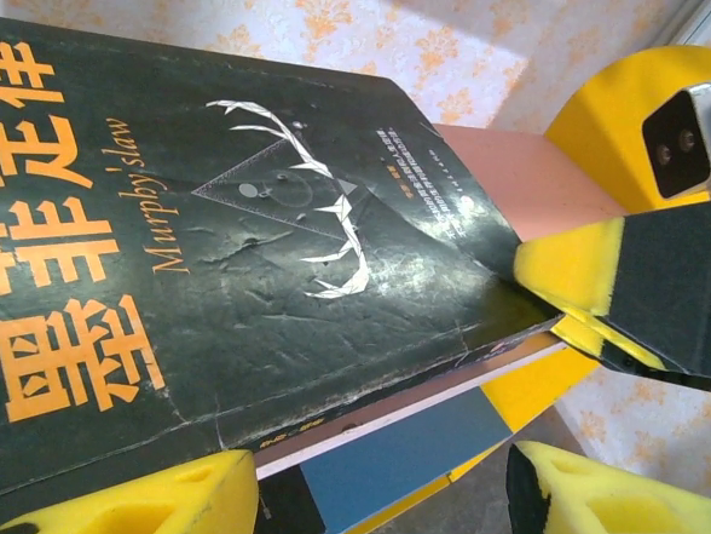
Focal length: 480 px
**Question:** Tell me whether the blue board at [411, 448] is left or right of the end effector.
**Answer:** Right.

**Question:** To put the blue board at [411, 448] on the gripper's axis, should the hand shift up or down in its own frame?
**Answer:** Down.

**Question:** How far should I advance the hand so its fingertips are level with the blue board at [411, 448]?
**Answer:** 294 mm.

